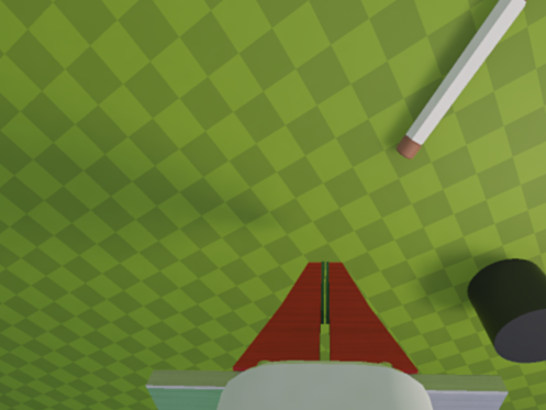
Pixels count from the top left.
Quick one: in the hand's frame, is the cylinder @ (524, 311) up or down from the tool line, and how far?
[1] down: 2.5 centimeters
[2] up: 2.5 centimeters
[1]

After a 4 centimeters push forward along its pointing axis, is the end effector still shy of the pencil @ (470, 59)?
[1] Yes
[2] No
[2]

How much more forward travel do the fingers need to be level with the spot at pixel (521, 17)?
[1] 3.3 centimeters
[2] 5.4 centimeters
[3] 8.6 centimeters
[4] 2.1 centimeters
[1]

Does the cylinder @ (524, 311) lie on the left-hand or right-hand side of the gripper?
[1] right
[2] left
[1]

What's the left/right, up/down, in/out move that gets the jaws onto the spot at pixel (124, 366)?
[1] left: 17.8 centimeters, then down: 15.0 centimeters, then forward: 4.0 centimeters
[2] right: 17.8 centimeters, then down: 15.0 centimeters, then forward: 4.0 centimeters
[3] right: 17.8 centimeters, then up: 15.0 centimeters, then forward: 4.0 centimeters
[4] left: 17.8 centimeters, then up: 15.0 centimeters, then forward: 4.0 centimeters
[1]

